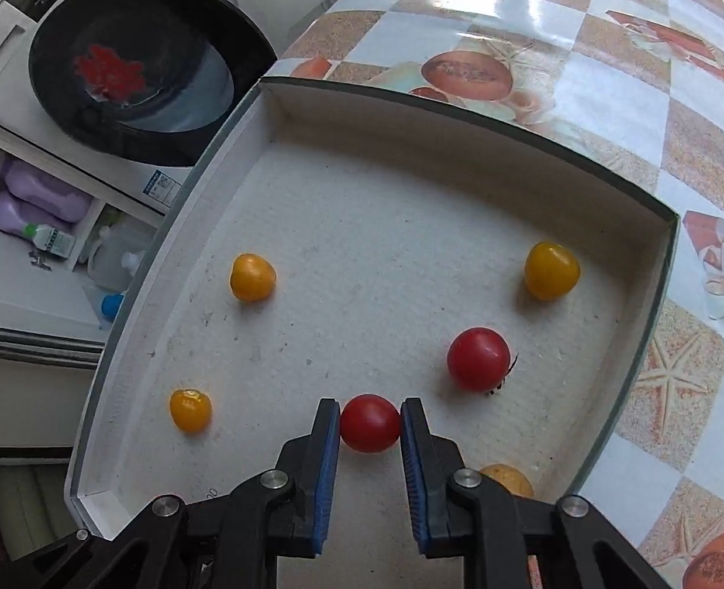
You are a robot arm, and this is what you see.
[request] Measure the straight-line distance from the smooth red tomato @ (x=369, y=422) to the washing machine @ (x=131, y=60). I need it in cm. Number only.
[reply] 57.8
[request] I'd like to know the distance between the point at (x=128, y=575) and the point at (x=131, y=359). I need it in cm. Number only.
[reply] 15.7
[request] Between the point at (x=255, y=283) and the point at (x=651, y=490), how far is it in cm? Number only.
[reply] 19.6
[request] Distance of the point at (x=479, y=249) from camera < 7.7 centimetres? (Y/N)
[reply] N
